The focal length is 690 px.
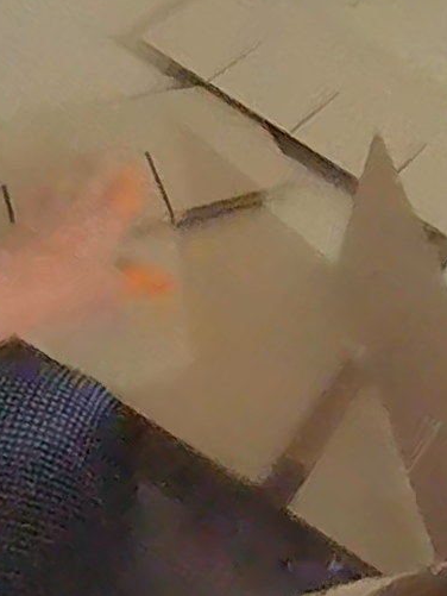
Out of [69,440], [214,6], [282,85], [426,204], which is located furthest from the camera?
[214,6]

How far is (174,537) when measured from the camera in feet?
1.420

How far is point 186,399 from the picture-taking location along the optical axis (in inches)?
18.31

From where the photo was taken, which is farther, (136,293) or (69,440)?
(136,293)

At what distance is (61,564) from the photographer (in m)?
0.414

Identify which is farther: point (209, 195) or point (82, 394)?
point (209, 195)

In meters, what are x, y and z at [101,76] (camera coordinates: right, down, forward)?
(-0.107, -0.195, 0.638)

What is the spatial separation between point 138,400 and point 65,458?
0.191ft

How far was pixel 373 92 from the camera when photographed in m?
0.640

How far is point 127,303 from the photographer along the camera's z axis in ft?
1.564

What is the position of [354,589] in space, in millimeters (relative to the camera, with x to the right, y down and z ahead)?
(78, 173, 397)

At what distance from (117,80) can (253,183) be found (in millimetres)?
158

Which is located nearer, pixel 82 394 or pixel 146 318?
pixel 82 394

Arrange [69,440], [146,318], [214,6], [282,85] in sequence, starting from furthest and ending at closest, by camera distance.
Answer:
[214,6]
[282,85]
[146,318]
[69,440]

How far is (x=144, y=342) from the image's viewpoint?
47.2 centimetres

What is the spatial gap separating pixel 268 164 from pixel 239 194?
37 mm

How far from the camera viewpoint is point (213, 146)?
0.599 metres

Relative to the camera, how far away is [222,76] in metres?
0.630

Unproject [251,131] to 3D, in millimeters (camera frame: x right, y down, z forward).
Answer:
(24, -141, 602)

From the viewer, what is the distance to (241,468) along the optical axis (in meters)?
0.449

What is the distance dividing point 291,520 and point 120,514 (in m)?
0.108

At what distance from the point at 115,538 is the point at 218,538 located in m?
0.064

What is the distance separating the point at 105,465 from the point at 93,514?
3.0cm
